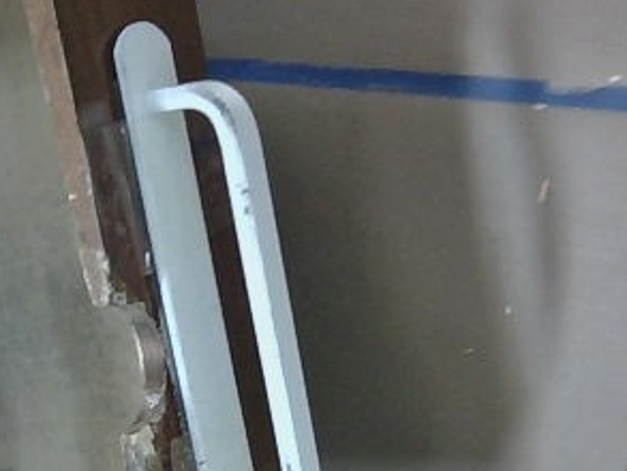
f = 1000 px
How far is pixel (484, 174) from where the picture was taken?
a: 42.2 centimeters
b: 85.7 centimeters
a: 42.2 centimeters
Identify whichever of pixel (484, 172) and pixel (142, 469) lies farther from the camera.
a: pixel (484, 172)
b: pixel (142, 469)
a: pixel (484, 172)
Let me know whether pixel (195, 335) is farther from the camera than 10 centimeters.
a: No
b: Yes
b: Yes
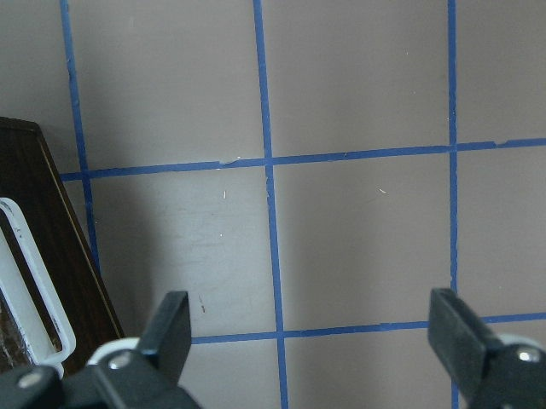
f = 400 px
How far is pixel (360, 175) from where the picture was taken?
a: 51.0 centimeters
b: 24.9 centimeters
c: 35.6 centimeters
a: 51.0 centimeters
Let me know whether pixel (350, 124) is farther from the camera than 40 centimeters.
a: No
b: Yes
b: Yes
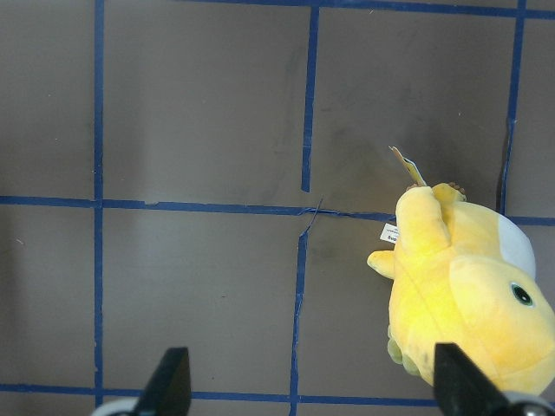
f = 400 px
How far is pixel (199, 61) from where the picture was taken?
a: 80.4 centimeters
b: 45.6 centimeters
b: 45.6 centimeters
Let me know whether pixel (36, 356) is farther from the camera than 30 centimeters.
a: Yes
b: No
a: Yes
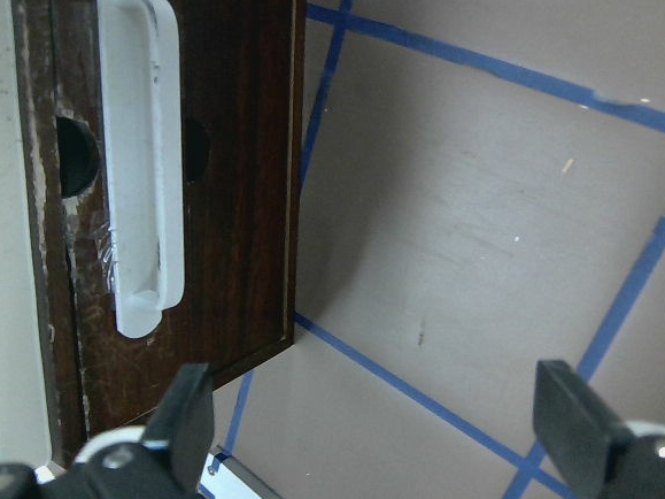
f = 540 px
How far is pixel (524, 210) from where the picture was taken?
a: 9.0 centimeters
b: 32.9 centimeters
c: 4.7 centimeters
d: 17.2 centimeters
b: 32.9 centimeters
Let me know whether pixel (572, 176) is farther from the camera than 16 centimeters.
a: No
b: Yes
b: Yes
